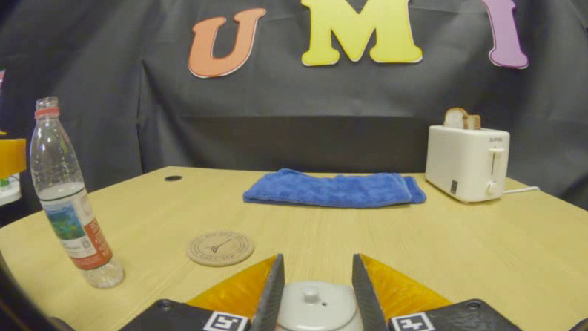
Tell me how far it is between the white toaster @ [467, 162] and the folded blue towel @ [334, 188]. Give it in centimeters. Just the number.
28.9

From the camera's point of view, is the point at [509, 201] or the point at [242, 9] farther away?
point at [242, 9]

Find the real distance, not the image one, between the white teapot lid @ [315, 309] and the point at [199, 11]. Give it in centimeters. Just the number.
115.9

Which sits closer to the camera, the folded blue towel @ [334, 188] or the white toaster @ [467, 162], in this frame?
white toaster

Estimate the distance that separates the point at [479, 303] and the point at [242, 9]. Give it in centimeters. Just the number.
103.4

